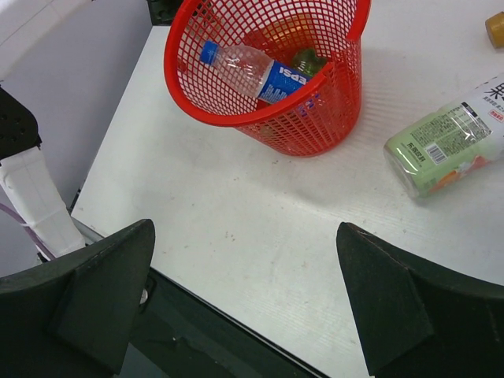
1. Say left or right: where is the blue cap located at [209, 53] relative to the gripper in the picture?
Left.
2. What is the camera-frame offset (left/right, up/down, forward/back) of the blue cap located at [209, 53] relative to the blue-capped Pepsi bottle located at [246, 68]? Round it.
Left: 5 centimeters, up: 2 centimeters and back: 1 centimeter.
